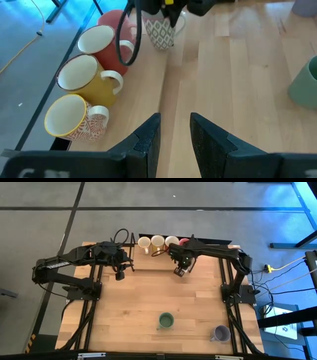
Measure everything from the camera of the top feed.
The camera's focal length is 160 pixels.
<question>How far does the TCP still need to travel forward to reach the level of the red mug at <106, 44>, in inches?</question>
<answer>About 10.6 in.</answer>
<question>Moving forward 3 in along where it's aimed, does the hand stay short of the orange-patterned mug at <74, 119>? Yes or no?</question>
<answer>Yes.</answer>
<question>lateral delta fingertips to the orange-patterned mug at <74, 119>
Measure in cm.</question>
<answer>Left by 17.4 cm.</answer>
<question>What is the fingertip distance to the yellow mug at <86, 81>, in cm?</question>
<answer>About 25.6 cm.</answer>
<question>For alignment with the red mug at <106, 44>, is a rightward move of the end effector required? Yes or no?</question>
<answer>No.</answer>
